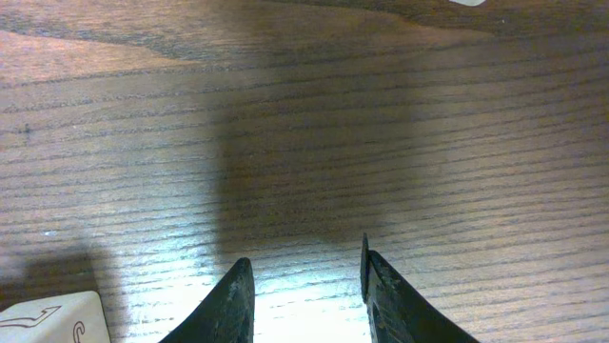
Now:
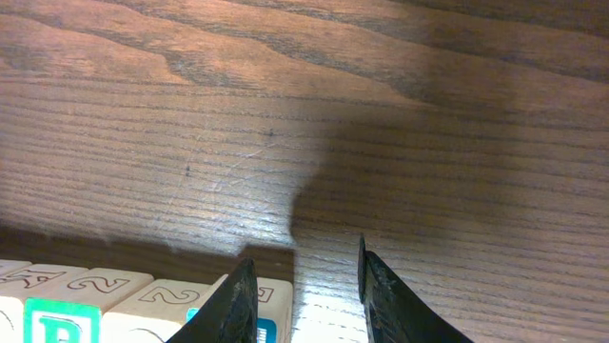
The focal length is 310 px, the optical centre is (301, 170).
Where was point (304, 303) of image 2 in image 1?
[122, 307]
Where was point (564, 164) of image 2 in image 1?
[342, 97]
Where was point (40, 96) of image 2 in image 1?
out of view
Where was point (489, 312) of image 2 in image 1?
[309, 261]
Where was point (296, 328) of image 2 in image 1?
[122, 336]
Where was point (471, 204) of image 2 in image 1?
[264, 158]
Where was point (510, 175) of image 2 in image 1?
[295, 119]
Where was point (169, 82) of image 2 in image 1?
out of view
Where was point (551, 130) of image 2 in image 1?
[322, 64]
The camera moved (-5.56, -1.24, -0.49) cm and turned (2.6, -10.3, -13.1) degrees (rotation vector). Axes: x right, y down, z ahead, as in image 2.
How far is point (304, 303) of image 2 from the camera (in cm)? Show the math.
Match in image 1: (122, 307)
Lens distortion: small
With the camera's turn undone = (122, 307) rotated by (-2.6, 10.3, 13.1) degrees = (162, 276)
Disparity in x = 162 - 304 = -142 px
Pixels from centre = 162 - 301 = -139 px
Depth = (focal length × move right - pixels from centre × move ahead) / disparity = (310 × (-5.56) - (-139) × (-0.49)) / (-142) = (-1723.6 - 68.11) / (-142) = -1791.71 / (-142) = 12.6 cm
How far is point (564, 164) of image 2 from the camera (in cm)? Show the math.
Match in image 1: (342, 97)
Lens distortion: small
With the camera's turn undone = (342, 97) rotated by (-2.6, 10.3, 13.1) degrees = (414, 127)
Disparity in x = 414 - 564 = -150 px
Pixels from centre = 414 - 301 = 113 px
Depth = (focal length × move right - pixels from centre × move ahead) / disparity = (310 × (-5.56) - 113 × (-0.49)) / (-150) = (-1723.6 - (-55.37)) / (-150) = -1668.23 / (-150) = 11.1 cm
